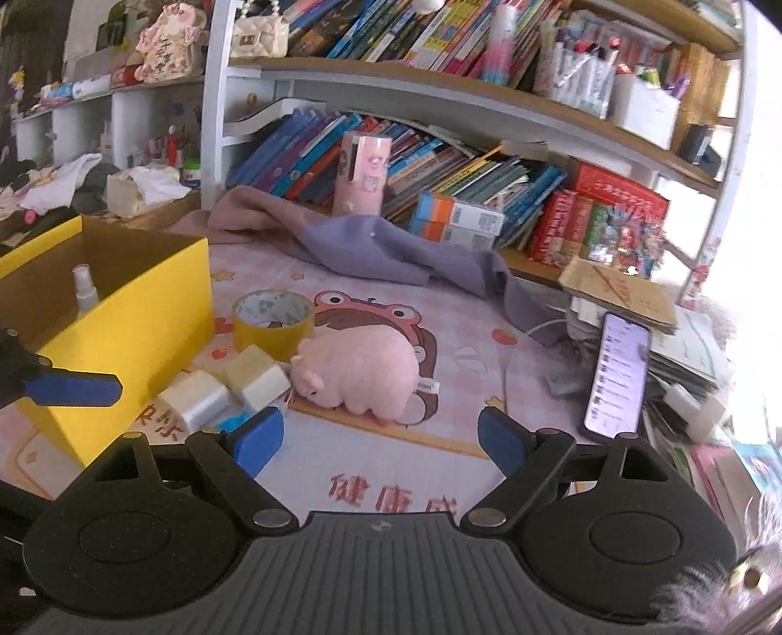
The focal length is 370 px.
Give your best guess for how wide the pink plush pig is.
About 71 millimeters
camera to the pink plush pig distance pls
About 287 millimeters
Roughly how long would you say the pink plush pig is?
About 104 millimeters
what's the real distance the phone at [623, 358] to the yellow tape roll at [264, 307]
About 422 millimeters
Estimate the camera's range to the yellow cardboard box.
About 267 millimeters
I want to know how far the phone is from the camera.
About 355 millimeters
